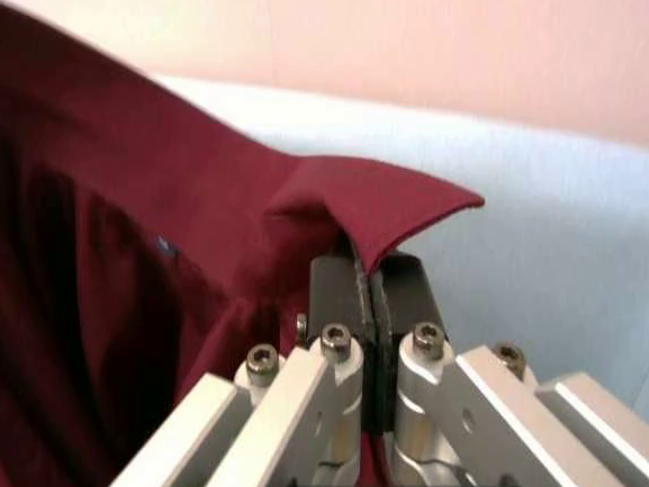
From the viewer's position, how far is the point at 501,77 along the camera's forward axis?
479 mm

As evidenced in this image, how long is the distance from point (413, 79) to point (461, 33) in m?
0.079

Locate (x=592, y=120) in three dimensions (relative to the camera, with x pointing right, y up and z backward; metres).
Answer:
(0.328, 0.112, -0.447)

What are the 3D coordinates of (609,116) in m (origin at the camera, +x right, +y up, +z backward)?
(0.341, 0.114, -0.438)

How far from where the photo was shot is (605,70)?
423mm

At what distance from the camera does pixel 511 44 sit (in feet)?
1.504

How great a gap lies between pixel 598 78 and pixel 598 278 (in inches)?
7.05

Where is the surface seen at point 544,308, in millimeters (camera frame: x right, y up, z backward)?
(256, -57, -423)

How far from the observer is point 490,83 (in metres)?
0.487

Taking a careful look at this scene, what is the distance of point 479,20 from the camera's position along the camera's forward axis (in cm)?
46.4

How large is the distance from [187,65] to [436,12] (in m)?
0.486

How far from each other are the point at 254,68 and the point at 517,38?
0.416 meters

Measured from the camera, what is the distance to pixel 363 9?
1.707 ft

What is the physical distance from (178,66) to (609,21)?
2.274 ft

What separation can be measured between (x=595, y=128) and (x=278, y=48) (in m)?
0.462

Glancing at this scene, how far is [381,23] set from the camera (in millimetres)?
519

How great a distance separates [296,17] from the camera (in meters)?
0.572

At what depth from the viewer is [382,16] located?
0.514 metres
